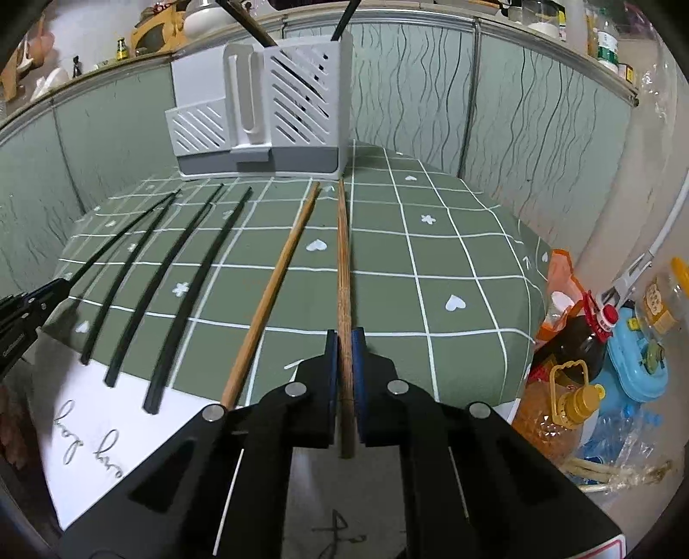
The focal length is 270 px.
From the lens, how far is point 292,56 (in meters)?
0.20

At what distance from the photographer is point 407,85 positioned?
457 millimetres

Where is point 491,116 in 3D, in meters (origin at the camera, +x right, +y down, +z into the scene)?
(0.316, -0.337, 0.421)

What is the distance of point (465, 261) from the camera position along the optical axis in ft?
0.63

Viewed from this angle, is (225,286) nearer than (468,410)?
No

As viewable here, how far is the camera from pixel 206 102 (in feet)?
0.78

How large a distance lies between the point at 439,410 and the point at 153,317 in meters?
0.18

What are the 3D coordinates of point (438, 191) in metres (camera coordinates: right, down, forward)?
(0.112, -0.097, 0.282)

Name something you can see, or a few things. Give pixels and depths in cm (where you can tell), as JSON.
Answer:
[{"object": "blue plastic container", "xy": [637, 357]}, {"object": "green checked tablecloth", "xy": [452, 257], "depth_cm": 19.6}, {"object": "bamboo chopstick", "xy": [343, 257], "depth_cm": 18.4}, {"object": "orange bag", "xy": [560, 275], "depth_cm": 47.0}]

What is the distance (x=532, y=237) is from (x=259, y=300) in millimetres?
296

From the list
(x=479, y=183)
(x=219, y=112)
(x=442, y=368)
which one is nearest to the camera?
(x=442, y=368)

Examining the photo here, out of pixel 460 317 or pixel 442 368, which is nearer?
pixel 442 368

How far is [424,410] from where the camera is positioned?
0.225 feet

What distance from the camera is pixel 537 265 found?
0.841 feet

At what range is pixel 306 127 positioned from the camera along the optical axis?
255 mm

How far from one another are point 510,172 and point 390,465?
2.044 ft

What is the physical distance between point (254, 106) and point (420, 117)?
408 millimetres

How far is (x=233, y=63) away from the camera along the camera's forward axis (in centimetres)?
20.8
